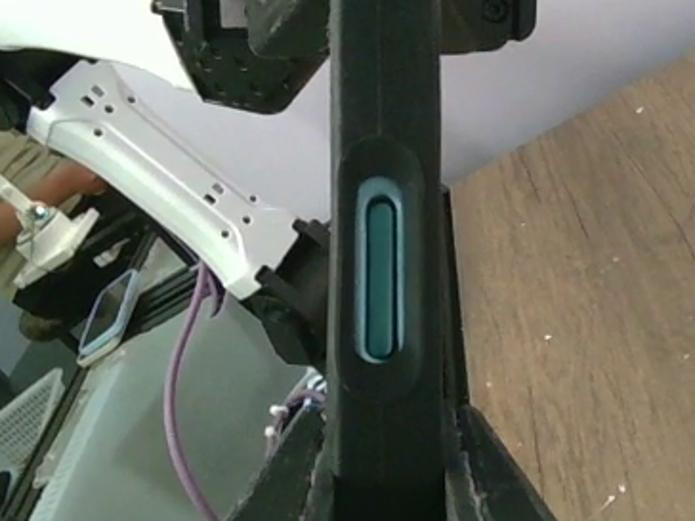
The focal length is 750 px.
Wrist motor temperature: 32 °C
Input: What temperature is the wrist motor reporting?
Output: 32 °C
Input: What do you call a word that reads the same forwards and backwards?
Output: A palindrome
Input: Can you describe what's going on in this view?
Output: A black bar with a teal slot in it runs down the middle of the view, with white and black robot arm parts to its left. On the right is a brown wood-grain surface dotted with small pale specks. Further back on the left are a phone-like object, a white basket and part of a person's arm.
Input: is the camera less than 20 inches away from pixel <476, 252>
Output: No
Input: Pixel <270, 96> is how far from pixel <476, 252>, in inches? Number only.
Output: 14.9
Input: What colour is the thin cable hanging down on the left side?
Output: The cable is purple.
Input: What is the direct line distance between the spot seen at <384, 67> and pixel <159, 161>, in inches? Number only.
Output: 18.2
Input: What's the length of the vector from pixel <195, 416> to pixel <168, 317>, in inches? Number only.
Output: 10.2
